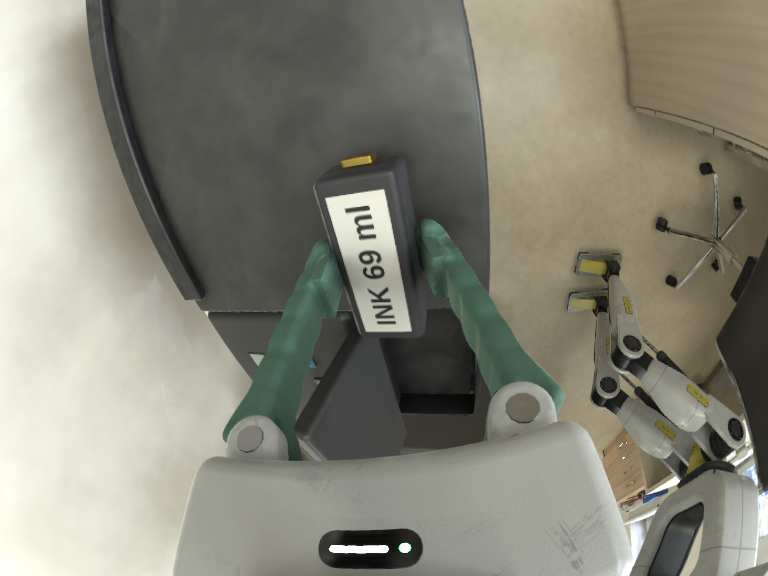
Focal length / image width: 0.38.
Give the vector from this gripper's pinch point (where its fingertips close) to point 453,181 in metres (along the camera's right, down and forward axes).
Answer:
(0.049, -0.051, 0.007)

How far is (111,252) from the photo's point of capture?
51.3cm

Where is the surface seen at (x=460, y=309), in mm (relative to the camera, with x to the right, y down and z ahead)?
(33, 9, 122)

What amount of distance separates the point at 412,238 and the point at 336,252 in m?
0.042

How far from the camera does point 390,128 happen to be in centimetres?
16.8

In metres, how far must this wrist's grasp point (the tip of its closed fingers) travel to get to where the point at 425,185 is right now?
0.059

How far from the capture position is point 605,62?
1.854 ft

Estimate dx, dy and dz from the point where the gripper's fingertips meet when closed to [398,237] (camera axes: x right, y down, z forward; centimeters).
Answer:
(1.0, -0.5, -3.2)

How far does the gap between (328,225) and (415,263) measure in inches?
2.03

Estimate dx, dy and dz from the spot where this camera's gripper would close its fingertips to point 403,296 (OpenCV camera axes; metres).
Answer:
(0.014, 0.025, -0.010)

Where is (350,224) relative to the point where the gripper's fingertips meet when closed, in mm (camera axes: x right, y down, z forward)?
(-14, -12, -32)

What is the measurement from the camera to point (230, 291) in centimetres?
29.0

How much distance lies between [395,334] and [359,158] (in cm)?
10.8

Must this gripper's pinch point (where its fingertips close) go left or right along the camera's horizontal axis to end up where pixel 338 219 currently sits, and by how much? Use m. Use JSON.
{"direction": "left", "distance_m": 0.020}

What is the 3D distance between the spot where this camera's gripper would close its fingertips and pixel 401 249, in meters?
0.030

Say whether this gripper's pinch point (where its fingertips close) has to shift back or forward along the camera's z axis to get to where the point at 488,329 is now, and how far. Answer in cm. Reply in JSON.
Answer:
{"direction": "back", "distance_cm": 8.1}

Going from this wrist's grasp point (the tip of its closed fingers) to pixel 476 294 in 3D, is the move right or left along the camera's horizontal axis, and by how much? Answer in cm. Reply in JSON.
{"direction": "right", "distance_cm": 3.9}

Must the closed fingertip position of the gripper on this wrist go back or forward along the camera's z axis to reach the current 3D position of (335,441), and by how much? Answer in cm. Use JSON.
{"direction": "forward", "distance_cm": 3.7}

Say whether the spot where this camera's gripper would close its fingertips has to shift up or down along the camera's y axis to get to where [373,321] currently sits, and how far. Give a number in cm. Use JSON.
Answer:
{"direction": "down", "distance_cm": 4.1}

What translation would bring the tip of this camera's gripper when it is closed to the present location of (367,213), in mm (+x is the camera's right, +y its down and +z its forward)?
(-5, -16, -37)
